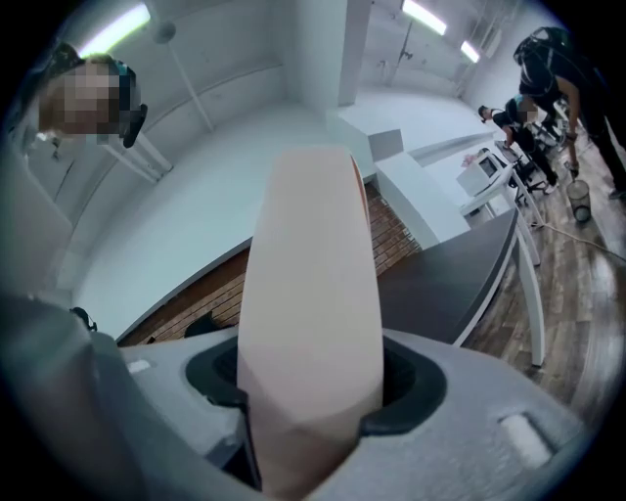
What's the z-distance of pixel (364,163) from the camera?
111.6 cm
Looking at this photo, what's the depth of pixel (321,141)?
119.7 cm
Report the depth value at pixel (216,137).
128.8 cm
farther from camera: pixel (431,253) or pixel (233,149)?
Pixel (233,149)
